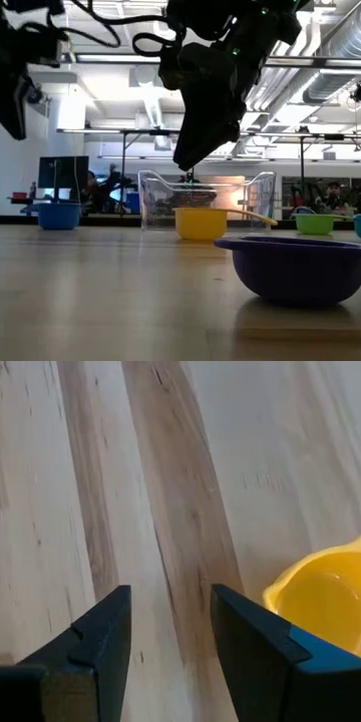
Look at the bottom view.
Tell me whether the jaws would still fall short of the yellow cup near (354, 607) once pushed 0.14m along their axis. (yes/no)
no
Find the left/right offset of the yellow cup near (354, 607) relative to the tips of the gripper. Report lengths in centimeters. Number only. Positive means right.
+10.7
